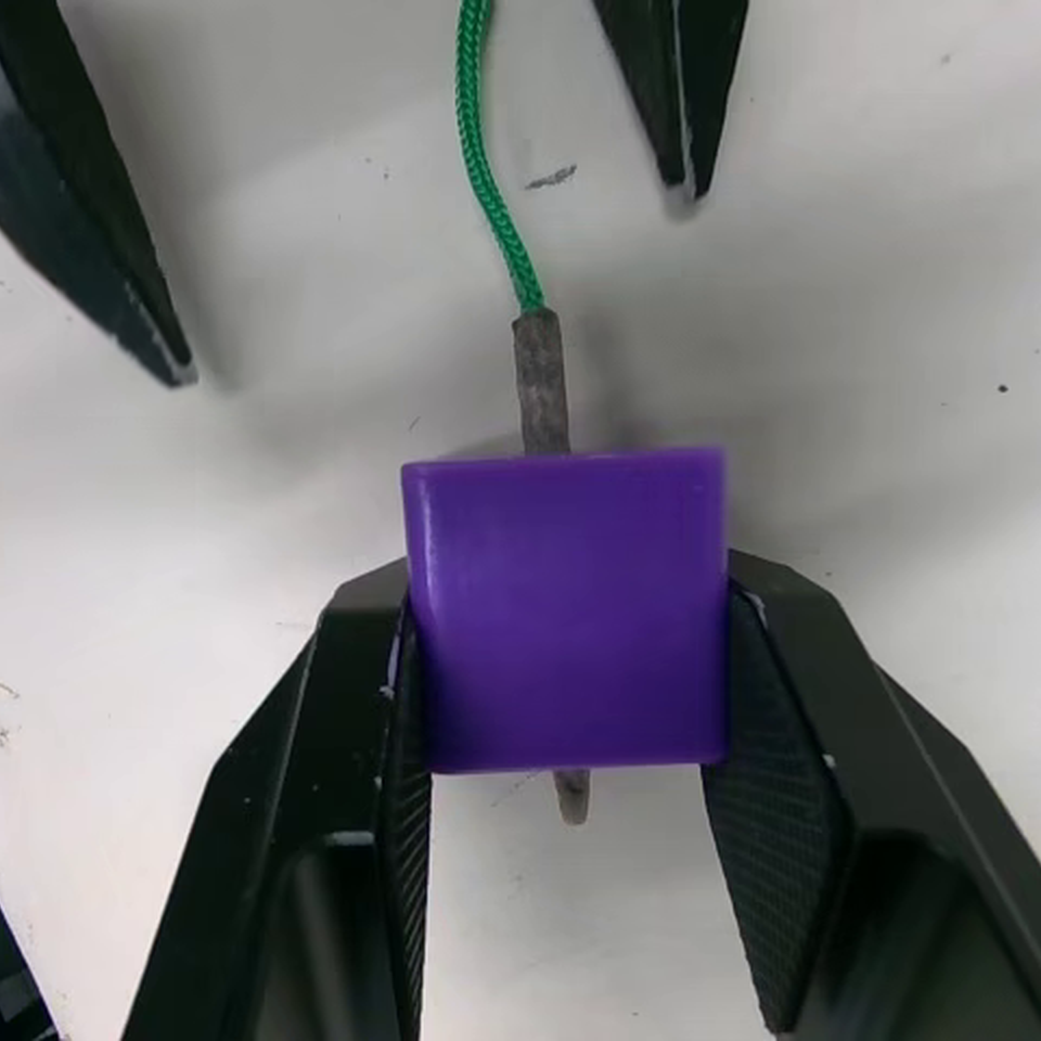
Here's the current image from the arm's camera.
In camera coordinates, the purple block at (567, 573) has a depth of 75 mm.
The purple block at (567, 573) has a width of 28 mm.
